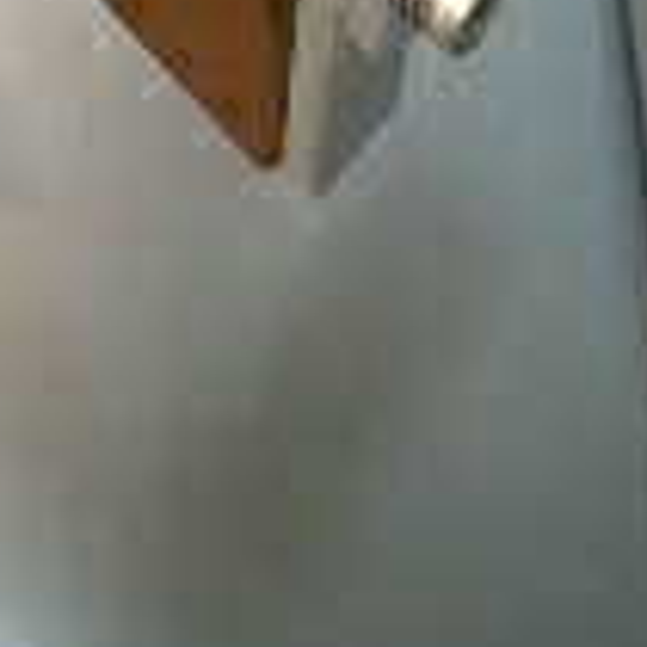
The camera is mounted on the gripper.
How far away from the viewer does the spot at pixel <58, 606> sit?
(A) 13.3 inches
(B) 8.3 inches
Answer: B
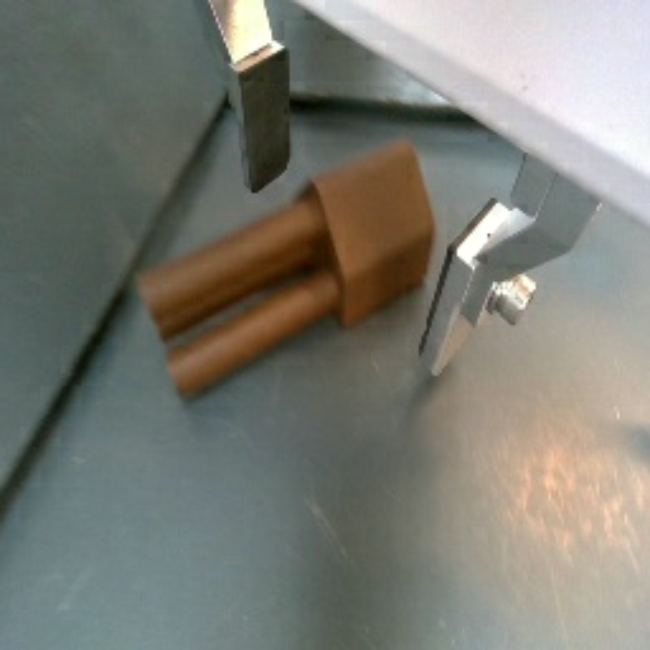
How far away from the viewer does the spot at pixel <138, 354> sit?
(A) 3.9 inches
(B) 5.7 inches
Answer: B
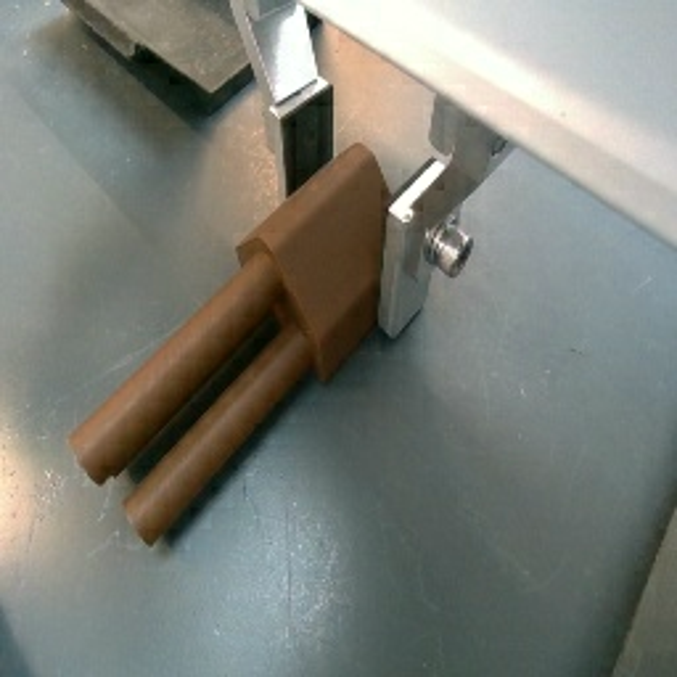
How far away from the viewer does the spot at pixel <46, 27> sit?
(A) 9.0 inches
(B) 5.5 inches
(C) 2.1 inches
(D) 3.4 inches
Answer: A
